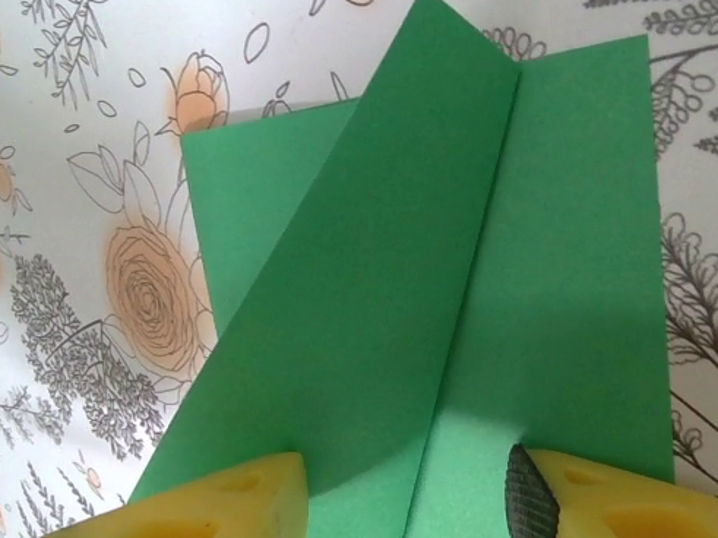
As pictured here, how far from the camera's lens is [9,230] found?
0.637 ft

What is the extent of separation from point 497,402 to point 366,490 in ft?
0.093

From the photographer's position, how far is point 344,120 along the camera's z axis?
96 millimetres

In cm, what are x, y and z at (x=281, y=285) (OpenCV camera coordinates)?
(-1.1, 0.2, 8.1)

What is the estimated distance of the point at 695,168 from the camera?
6.5 cm

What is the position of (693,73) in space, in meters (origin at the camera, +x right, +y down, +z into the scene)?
(0.039, -0.023, 0.062)

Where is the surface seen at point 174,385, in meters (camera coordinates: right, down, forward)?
(-0.048, 0.030, 0.154)

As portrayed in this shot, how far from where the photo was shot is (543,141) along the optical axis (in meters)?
0.074

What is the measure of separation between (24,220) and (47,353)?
0.152ft

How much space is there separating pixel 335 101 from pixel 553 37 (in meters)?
0.038

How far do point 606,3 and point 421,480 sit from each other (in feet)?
0.268

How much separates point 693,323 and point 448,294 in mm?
34

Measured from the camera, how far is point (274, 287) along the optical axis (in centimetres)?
8.1

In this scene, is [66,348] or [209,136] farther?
[66,348]

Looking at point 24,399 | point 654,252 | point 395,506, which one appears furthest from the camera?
point 24,399

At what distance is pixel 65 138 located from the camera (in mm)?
156

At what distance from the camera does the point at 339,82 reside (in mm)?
95

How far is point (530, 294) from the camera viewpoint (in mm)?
81

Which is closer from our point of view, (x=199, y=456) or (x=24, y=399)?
(x=199, y=456)

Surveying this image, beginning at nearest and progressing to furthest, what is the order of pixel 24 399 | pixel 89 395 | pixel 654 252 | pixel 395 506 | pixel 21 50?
pixel 654 252 → pixel 395 506 → pixel 21 50 → pixel 89 395 → pixel 24 399

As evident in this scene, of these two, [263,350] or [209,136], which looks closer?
[263,350]

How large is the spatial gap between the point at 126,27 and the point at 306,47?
0.053 metres

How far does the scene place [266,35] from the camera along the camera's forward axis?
0.336 feet
